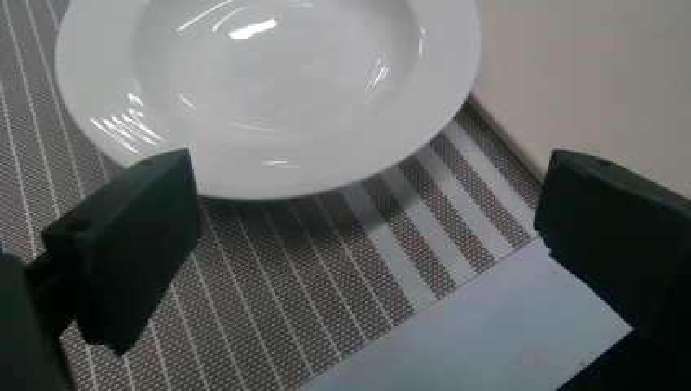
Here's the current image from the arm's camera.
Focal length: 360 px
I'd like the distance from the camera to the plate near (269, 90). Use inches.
The depth is 7.8 in.
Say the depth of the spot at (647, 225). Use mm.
The spot at (647, 225) sits about 64 mm away.
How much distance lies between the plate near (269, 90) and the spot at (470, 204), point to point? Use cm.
About 12.5 cm.
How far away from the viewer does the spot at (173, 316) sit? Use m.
I'd say 0.149 m.
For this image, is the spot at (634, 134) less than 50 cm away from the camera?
Yes
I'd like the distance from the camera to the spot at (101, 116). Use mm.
Somewhere near 154 mm.
